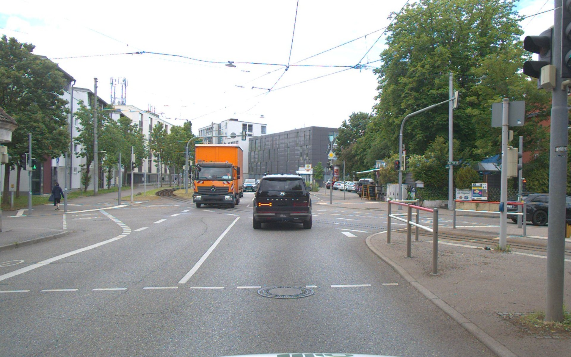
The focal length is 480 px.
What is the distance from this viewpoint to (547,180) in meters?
30.5

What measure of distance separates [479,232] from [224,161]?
17454 millimetres

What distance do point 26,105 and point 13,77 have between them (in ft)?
11.2

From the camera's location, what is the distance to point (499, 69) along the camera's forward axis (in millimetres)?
32047

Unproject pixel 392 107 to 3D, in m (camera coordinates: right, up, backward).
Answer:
(8.82, 5.59, -41.53)

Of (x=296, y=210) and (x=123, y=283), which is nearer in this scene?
(x=123, y=283)

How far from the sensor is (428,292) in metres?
6.30

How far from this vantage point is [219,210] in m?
25.3

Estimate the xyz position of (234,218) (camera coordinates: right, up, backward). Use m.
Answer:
(-2.37, -1.72, -20.29)

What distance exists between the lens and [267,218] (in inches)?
561

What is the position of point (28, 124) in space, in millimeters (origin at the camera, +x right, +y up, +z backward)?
(-15822, 2946, -29080)

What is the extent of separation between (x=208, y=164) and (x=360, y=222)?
12.2 meters

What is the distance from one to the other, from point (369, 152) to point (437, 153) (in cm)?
3040

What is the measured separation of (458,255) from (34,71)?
95.3ft

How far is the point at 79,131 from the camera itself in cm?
4719

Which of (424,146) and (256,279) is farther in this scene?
(424,146)

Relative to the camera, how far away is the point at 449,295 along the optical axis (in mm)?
6048

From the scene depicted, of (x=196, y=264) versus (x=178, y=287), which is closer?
(x=178, y=287)

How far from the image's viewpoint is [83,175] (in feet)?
178

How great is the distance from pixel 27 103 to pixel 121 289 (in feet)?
103

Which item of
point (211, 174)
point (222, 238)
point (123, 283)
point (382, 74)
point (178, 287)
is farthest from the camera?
point (382, 74)

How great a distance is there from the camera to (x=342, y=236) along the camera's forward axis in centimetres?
1274

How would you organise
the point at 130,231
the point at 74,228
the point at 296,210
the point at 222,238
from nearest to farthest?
the point at 222,238 → the point at 296,210 → the point at 130,231 → the point at 74,228
